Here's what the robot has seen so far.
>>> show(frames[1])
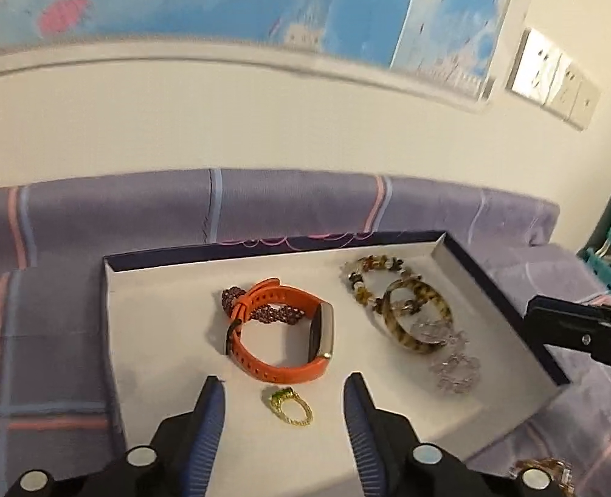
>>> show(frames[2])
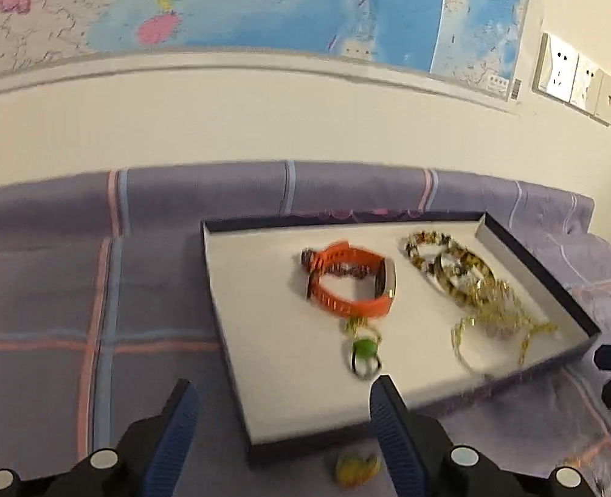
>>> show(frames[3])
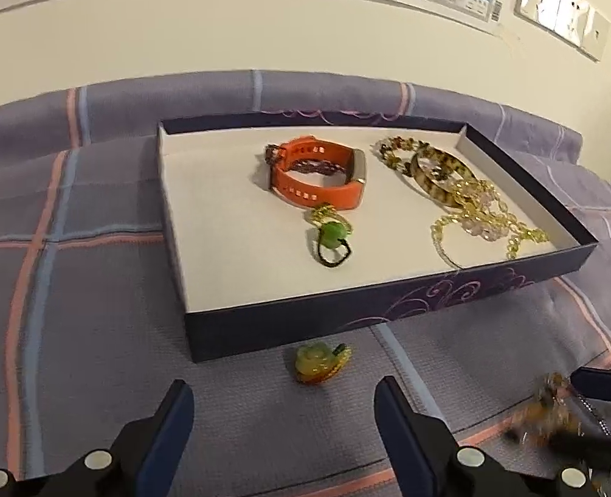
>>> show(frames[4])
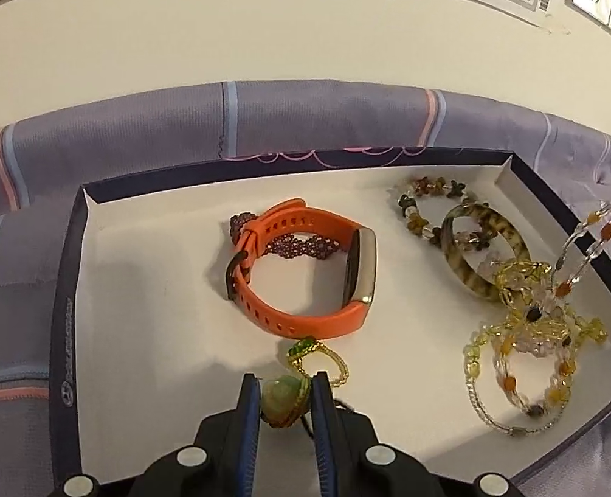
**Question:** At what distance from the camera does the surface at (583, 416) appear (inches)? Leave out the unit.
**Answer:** 5.4

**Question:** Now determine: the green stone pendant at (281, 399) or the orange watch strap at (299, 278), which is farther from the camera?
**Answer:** orange watch strap

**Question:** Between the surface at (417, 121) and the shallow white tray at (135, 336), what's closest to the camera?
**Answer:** shallow white tray at (135, 336)

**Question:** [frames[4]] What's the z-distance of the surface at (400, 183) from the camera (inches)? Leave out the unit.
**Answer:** 9.2

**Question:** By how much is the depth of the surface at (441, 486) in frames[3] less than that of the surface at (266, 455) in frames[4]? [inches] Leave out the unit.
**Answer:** 2.0

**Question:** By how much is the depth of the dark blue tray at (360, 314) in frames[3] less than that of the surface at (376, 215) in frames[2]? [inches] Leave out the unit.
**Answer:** 6.7

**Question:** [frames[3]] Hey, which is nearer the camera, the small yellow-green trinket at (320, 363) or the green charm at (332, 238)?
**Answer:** small yellow-green trinket

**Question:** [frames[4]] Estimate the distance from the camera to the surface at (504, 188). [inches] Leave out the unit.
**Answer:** 10.4

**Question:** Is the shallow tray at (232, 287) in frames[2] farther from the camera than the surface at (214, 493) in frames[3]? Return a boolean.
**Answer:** True

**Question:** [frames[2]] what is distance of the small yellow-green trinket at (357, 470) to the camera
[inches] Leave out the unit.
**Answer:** 6.2

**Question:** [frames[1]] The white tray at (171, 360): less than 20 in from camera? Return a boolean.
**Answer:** True

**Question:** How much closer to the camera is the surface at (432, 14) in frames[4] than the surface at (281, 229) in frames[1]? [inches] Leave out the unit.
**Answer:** 3.6

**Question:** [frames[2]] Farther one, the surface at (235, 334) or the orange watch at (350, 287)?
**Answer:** orange watch at (350, 287)

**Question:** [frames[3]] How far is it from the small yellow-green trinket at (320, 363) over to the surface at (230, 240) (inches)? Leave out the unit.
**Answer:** 3.5

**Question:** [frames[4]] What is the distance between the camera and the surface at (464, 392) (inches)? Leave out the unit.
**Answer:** 5.7

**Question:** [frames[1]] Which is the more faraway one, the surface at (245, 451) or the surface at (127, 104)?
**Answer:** surface at (127, 104)

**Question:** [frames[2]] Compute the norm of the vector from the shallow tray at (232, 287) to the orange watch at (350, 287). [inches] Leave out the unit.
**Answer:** 3.5

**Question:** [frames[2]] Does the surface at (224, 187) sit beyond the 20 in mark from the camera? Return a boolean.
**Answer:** False

